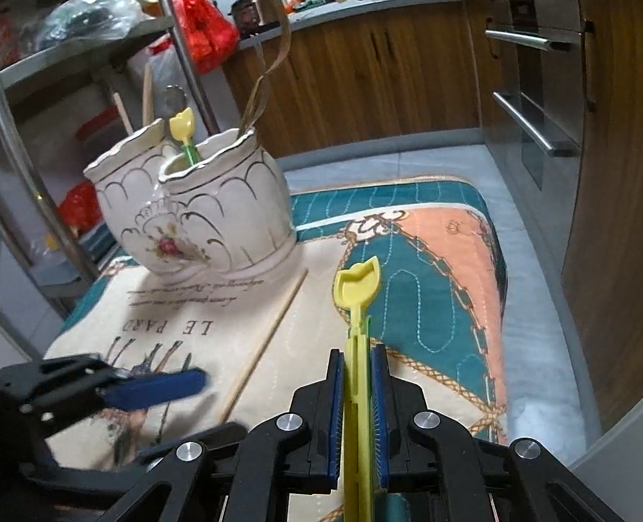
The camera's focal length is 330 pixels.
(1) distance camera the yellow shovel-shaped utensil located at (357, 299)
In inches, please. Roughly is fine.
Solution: 6 in.
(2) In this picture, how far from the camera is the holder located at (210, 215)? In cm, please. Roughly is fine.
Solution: 21 cm.
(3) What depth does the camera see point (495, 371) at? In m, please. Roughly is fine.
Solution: 0.14 m.
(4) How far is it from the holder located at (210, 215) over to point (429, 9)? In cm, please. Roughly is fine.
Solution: 146 cm.
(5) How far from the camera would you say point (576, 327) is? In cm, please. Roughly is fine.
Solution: 50 cm.
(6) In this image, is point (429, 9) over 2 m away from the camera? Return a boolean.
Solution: False
